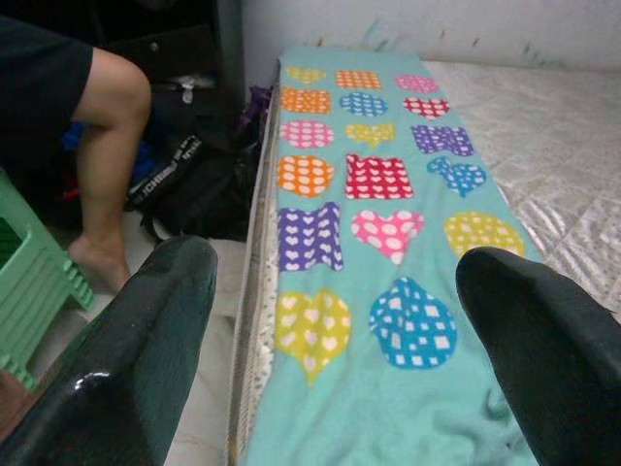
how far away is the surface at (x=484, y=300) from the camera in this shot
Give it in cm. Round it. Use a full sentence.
The surface at (x=484, y=300) is at a depth of 9cm.
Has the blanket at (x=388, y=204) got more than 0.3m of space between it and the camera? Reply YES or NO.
YES
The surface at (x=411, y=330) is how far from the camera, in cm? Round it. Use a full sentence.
From the viewpoint of this photo, the surface at (x=411, y=330) is 51cm away.
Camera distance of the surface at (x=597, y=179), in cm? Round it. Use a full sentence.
Along the camera's viewing axis, the surface at (x=597, y=179) is 85cm out.
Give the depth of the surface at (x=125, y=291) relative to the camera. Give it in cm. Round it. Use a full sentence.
The distance from the camera to the surface at (x=125, y=291) is 7cm.
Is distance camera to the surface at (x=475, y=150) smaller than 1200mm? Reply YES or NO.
YES
